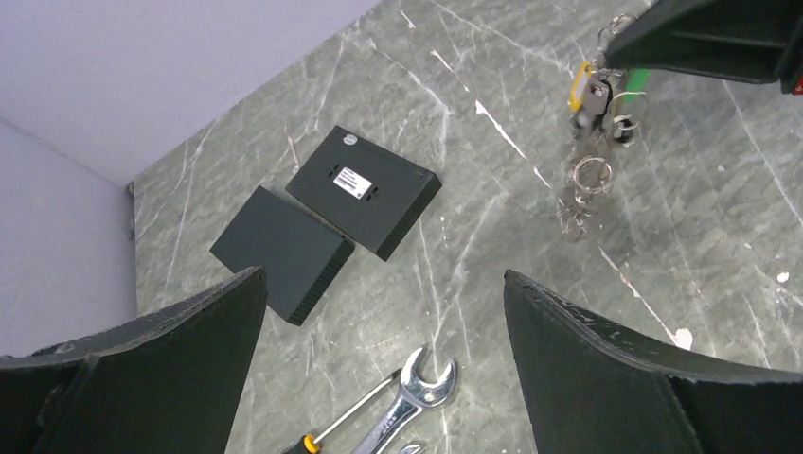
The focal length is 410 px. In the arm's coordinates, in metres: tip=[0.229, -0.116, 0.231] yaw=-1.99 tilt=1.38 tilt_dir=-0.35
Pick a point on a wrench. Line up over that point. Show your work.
Wrench: at (422, 394)
Going straight down, the gripper lands at: (491, 370)
Error right in the image: about -0.057 m
Error up in the image: about -0.018 m
Image right, in the arm's axes = (cos(yaw), sin(yaw)) = (cos(-1.99), sin(-1.99)) = (-0.407, -0.913)
Image up, in the arm's axes = (-sin(yaw), cos(yaw)) = (0.913, -0.407)
Move = error right * image right + error up * image up = -0.057 * (-0.407, -0.913) + (-0.018) * (0.913, -0.407) = (0.007, 0.059) m
Target = tip + move = (0.229, -0.116) + (0.007, 0.059) = (0.236, -0.057) m
Length of the move = sqrt(0.007^2 + 0.059^2) = 0.059 m
Lined up before the move (within 0.02 m)? 0.059 >= 0.02, so no
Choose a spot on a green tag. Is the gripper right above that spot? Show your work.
Green tag: at (639, 75)
Going straight down, the gripper lands at: (491, 370)
Error right in the image: about 0.129 m
Error up in the image: about 0.150 m
Image right, in the arm's axes = (cos(yaw), sin(yaw)) = (cos(-1.99), sin(-1.99)) = (-0.407, -0.913)
Image up, in the arm's axes = (-sin(yaw), cos(yaw)) = (0.913, -0.407)
Move = error right * image right + error up * image up = 0.129 * (-0.407, -0.913) + 0.150 * (0.913, -0.407) = (0.084, -0.179) m
Target = tip + move = (0.229, -0.116) + (0.084, -0.179) = (0.313, -0.295) m
Length of the move = sqrt(0.084^2 + (-0.179)^2) = 0.198 m
Lined up (within 0.02 m)? 0.198 >= 0.02, so no
